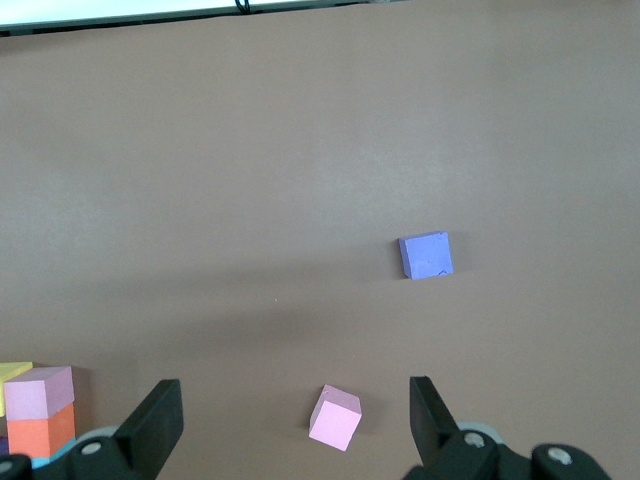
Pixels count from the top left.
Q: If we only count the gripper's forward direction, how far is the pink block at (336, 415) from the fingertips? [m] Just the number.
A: 0.374
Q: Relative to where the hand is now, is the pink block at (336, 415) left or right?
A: right
